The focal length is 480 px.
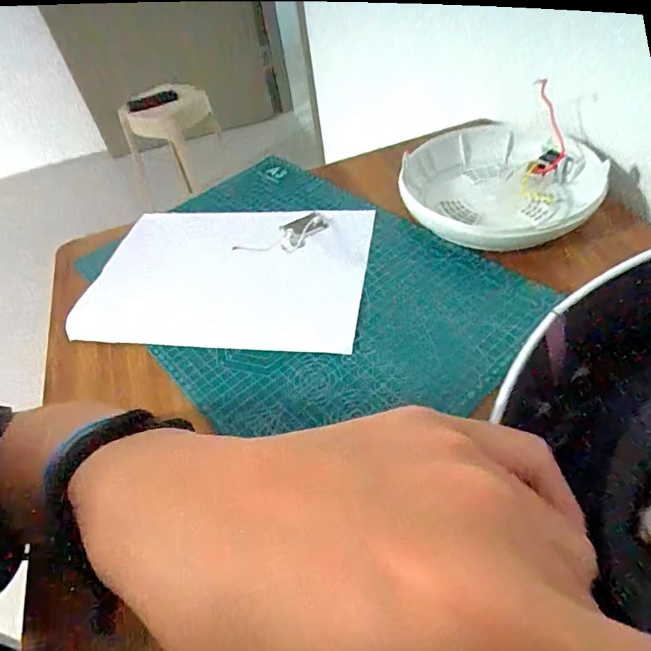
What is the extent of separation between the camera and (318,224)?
1.718 ft

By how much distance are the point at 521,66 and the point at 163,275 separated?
613 millimetres

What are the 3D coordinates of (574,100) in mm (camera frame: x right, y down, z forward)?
(269, -242, 514)

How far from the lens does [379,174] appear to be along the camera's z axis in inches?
25.33

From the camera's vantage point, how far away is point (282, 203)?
62.9cm

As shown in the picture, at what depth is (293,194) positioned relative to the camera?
62.3cm

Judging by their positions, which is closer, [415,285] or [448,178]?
[415,285]

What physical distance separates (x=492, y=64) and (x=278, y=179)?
377 millimetres

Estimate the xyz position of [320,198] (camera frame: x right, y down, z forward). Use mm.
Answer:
(-7, -172, 646)

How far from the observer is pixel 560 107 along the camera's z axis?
19.90 inches

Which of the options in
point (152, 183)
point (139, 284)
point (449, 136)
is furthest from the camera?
point (139, 284)

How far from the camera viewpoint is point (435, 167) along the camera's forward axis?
21.39 inches

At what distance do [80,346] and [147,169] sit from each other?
0.608ft

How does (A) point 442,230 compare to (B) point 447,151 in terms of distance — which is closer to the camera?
(A) point 442,230

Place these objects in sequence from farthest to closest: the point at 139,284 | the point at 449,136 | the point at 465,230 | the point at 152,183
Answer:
the point at 139,284
the point at 449,136
the point at 152,183
the point at 465,230

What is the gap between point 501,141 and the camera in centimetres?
55.9

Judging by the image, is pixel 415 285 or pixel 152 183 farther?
pixel 152 183

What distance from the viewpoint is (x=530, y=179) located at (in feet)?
1.68

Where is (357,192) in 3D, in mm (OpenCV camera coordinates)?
(44, -183, 659)

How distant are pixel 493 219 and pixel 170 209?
15.21 inches

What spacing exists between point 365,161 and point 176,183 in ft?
0.80

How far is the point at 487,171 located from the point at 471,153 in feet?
0.11

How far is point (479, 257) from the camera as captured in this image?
466 millimetres
